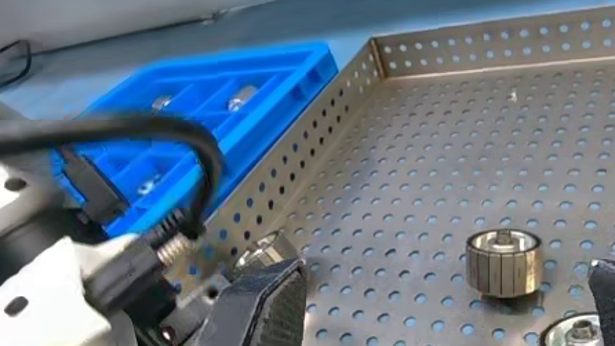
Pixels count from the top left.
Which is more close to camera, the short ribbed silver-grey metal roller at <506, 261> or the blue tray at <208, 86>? The short ribbed silver-grey metal roller is the nearer one.
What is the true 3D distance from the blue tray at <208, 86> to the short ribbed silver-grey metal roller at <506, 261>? 37.0 cm
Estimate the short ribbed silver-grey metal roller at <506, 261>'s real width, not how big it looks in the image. I'd put it at 3.4 cm.
